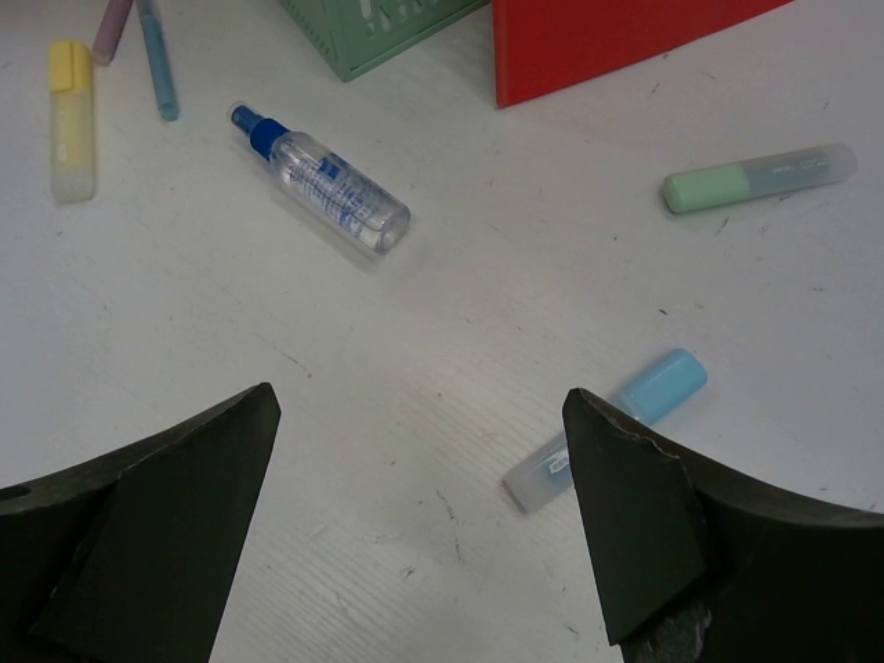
**Question:** If the green highlighter near x=757, y=178 drifted to the left in the image, would it gain clearance from the spray bottle near x=325, y=180?
**Answer:** no

**Question:** If the photo were cut vertically halfway between the yellow highlighter near x=72, y=118 and the spray bottle near x=325, y=180, would the yellow highlighter near x=72, y=118 be on the right or left piece?
**Answer:** left

**Question:** Suppose a hand passes sideways just in front of the lens, blocking the yellow highlighter near x=72, y=118 earlier than the green highlighter near x=757, y=178. From which side, left or right, did it enter?
**Answer:** left

